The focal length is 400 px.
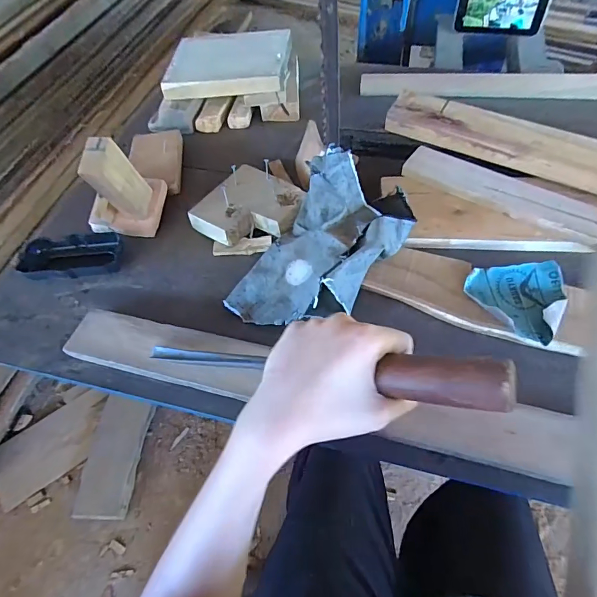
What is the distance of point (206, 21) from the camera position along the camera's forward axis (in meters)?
1.909

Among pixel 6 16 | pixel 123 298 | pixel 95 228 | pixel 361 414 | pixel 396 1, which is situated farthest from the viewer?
pixel 6 16

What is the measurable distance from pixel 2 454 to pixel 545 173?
1305 millimetres

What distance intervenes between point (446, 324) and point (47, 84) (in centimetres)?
151.5

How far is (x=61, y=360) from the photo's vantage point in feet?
1.273

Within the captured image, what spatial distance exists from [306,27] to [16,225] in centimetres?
166.2

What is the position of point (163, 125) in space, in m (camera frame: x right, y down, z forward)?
(-0.197, -0.253, 0.584)

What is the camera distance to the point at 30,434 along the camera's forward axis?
1.072 meters

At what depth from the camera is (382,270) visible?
16.32 inches

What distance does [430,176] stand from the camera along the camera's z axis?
0.485m

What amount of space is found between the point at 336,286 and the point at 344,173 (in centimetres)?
13.4

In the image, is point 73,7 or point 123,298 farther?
point 73,7

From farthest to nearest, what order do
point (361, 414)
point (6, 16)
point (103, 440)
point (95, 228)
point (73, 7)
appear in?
point (73, 7) > point (6, 16) > point (103, 440) > point (95, 228) > point (361, 414)

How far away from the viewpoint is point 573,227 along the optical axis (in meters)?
0.424

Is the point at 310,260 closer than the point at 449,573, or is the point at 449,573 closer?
the point at 310,260

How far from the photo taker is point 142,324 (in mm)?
397

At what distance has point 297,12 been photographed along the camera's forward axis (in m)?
2.085

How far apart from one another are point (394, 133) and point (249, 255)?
25.9cm

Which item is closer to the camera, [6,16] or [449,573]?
[449,573]

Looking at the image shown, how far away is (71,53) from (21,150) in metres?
0.413

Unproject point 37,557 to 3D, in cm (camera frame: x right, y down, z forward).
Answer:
(-60.7, 60.2, 93.0)

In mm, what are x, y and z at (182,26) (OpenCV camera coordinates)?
(-522, -1229, 1803)

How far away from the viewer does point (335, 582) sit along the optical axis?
45.6cm
